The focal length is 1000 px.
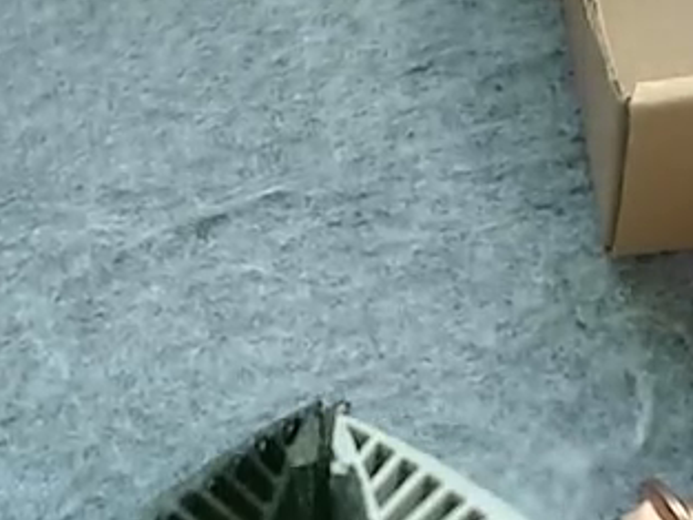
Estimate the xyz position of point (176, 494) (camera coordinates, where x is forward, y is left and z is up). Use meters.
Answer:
(0.110, 0.019, -0.026)

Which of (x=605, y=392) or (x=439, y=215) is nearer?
(x=605, y=392)

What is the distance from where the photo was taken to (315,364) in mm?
194

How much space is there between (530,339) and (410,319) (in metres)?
0.024

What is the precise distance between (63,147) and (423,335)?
99 millimetres

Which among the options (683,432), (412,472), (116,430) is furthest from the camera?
(116,430)

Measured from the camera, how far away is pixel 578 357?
0.602 ft

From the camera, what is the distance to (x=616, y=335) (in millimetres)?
184

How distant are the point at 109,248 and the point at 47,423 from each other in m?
0.039

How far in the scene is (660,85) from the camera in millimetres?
146

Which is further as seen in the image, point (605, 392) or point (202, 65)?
point (202, 65)

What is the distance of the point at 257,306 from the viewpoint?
0.203 meters

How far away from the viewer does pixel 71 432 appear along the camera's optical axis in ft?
0.653

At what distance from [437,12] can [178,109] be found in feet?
0.208

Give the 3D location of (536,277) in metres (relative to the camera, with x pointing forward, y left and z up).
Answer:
(0.192, -0.037, -0.003)

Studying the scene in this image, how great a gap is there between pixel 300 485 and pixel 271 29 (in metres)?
0.144

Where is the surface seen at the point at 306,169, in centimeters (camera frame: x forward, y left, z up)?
(21.6, 0.9, 2.0)

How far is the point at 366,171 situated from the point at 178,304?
0.048 m

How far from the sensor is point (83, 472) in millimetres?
195

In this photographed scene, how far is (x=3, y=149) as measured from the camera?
0.237 metres

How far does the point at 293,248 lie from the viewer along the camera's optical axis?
208 mm

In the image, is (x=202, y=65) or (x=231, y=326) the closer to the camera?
(x=231, y=326)

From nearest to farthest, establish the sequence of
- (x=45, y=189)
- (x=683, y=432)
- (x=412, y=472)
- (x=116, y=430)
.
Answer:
(x=412, y=472) < (x=683, y=432) < (x=116, y=430) < (x=45, y=189)
